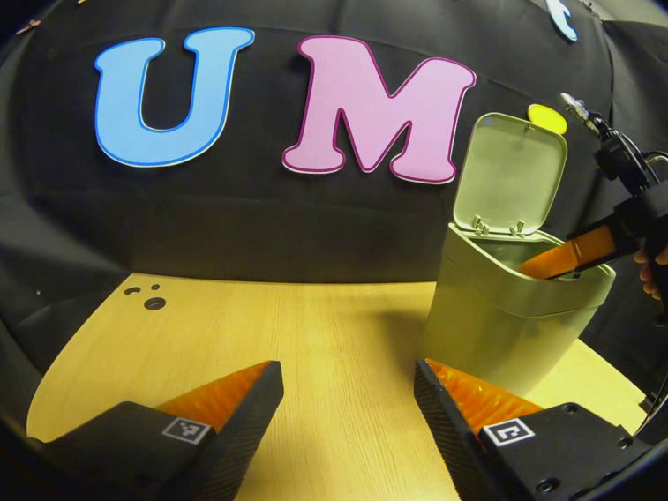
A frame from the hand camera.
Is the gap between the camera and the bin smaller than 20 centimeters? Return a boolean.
false
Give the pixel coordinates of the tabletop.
<275, 330>
